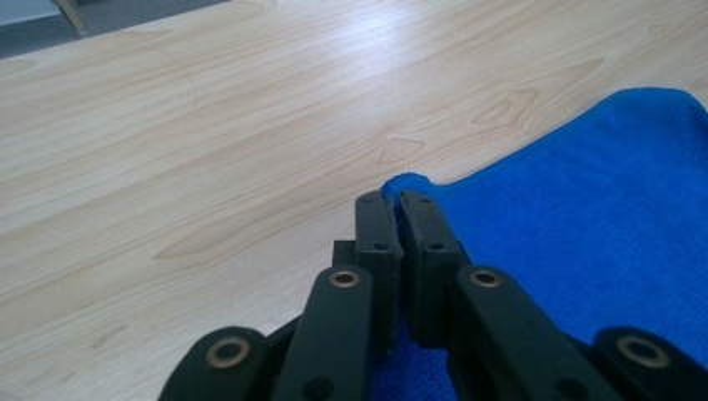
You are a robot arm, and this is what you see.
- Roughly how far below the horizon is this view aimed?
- Approximately 59°
